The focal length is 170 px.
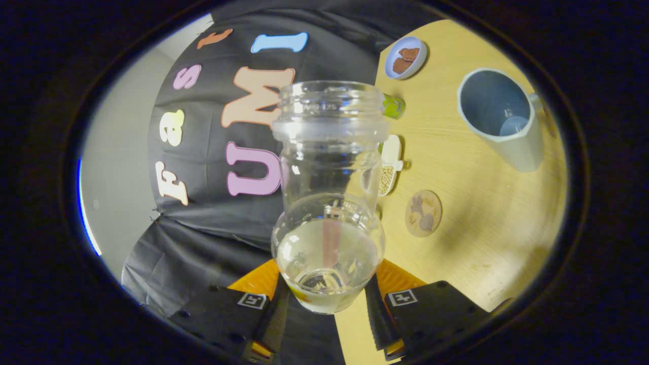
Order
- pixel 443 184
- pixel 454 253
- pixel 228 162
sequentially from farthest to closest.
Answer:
pixel 228 162
pixel 443 184
pixel 454 253

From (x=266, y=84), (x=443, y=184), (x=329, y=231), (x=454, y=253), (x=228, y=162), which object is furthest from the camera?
(x=228, y=162)

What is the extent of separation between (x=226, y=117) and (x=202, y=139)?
191mm

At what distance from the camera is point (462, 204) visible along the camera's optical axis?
0.177m

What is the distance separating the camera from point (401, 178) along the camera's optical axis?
0.333 metres

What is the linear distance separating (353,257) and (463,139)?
253mm

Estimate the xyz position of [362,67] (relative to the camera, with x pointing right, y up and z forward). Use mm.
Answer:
(148, 628, 539)

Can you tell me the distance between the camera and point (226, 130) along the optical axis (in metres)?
0.621

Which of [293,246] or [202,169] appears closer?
[293,246]

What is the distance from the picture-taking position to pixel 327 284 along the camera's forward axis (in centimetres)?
7.5

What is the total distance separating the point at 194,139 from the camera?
2.021ft

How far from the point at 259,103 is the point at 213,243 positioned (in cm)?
90.7

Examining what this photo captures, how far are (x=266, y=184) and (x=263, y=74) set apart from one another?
61.1 cm

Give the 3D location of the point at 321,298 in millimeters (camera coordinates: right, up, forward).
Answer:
(-5, -78, 82)

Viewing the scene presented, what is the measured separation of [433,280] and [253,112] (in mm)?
854

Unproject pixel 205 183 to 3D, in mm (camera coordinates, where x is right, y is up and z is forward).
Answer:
(-683, 33, 725)

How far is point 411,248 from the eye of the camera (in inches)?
10.07

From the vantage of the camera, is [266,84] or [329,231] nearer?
[329,231]

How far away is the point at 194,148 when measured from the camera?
0.635 m

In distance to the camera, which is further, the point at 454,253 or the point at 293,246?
the point at 454,253

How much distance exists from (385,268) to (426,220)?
17.5 cm

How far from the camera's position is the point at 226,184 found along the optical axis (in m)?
0.737

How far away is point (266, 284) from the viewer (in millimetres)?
86
